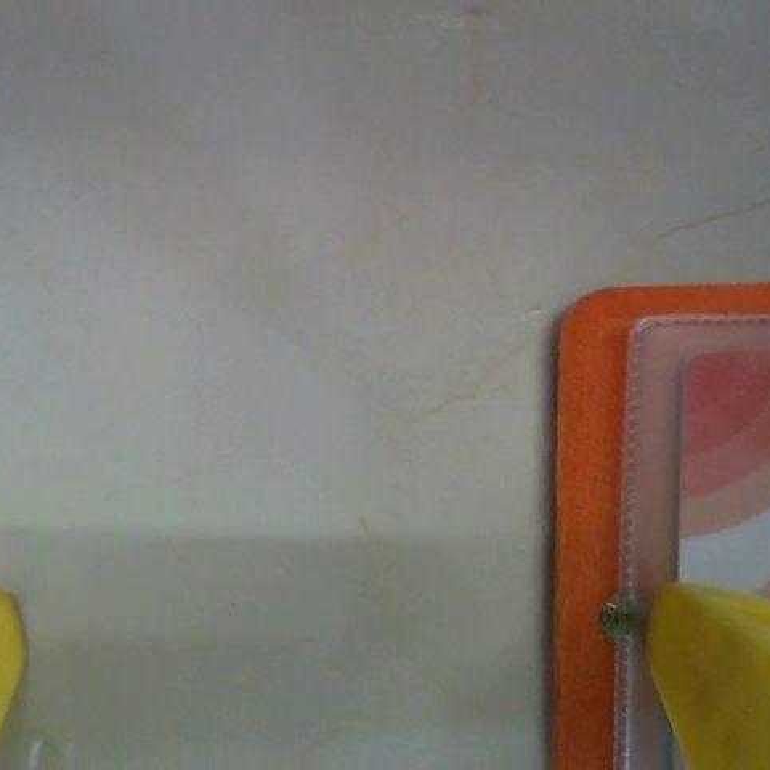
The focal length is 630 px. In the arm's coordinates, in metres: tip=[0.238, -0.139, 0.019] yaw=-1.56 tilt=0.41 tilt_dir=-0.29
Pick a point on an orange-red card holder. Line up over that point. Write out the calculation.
Orange-red card holder: pixel (587, 482)
Going straight down, the gripper lands at: (326, 606)
Gap right in the picture ~ 0.041 m
Gap up in the picture ~ 0.018 m
Picture right, in the arm's axes = (cos(yaw), sin(yaw)) = (cos(-1.56), sin(-1.56)) = (0.011, -1.000)
Picture up, in the arm's axes = (-sin(yaw), cos(yaw)) = (1.000, 0.011)
Move = gap right * picture right + gap up * picture up = 0.041 * (0.011, -1.000) + 0.018 * (1.000, 0.011) = (0.018, -0.041) m
Target = tip + move = (0.238, -0.139) + (0.018, -0.041) = (0.256, -0.180) m
Length of the move = sqrt(0.018**2 + (-0.041)**2) = 0.045 m
Lined up before moving (within 0.02 m)? 0.045 >= 0.02, so no
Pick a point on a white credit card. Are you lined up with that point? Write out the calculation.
White credit card: pixel (751, 466)
Going straight down, the gripper lands at: (326, 606)
Gap right in the picture ~ 0.070 m
Gap up in the picture ~ 0.019 m
Picture right, in the arm's axes = (cos(yaw), sin(yaw)) = (cos(-1.56), sin(-1.56)) = (0.011, -1.000)
Picture up, in the arm's axes = (-sin(yaw), cos(yaw)) = (1.000, 0.011)
Move = gap right * picture right + gap up * picture up = 0.070 * (0.011, -1.000) + 0.019 * (1.000, 0.011) = (0.020, -0.070) m
Target = tip + move = (0.238, -0.139) + (0.020, -0.070) = (0.258, -0.209) m
Length of the move = sqrt(0.020**2 + (-0.070)**2) = 0.073 m
Lined up (within 0.02 m)? 0.073 >= 0.02, so no
